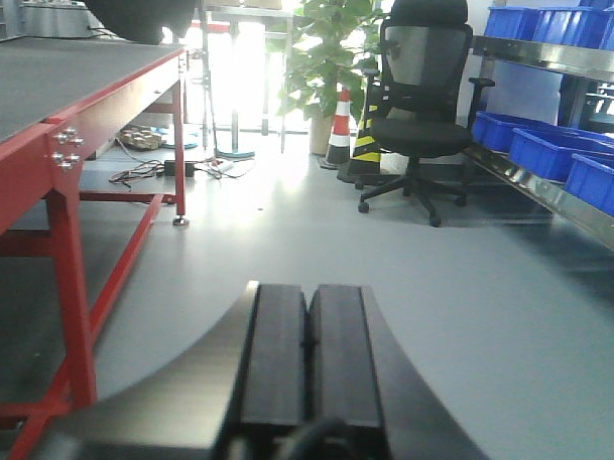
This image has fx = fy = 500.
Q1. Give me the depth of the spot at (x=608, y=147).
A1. 7.5 feet

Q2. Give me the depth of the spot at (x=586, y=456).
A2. 4.1 feet

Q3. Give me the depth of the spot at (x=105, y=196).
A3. 7.4 feet

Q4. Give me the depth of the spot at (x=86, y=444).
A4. 0.2 feet

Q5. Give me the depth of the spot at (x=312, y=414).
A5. 0.3 feet

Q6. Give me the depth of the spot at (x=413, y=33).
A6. 8.6 feet

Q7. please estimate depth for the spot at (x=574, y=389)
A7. 4.8 feet

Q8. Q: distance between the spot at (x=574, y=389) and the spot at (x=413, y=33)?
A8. 6.3 feet

